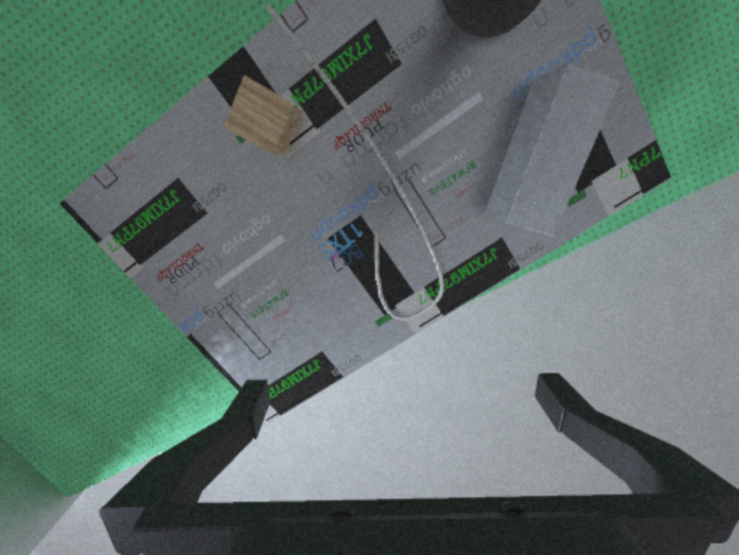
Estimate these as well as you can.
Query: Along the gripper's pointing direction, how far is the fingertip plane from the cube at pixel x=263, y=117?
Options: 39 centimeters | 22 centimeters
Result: 22 centimeters
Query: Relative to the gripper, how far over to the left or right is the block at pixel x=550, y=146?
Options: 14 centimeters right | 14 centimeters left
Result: 14 centimeters right
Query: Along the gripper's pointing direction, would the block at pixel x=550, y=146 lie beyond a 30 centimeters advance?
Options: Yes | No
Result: No
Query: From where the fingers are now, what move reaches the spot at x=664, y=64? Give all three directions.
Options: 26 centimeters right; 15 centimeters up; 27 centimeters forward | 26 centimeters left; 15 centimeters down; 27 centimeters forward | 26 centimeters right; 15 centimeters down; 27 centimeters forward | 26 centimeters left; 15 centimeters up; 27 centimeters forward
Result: 26 centimeters right; 15 centimeters up; 27 centimeters forward
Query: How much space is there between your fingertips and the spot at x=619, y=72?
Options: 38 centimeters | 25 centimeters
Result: 38 centimeters
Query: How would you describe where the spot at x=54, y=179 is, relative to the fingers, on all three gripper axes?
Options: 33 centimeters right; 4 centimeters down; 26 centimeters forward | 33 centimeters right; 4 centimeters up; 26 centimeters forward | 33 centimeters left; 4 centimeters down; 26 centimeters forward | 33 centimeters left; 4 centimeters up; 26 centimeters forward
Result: 33 centimeters left; 4 centimeters up; 26 centimeters forward
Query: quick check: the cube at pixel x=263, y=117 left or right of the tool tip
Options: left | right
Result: left
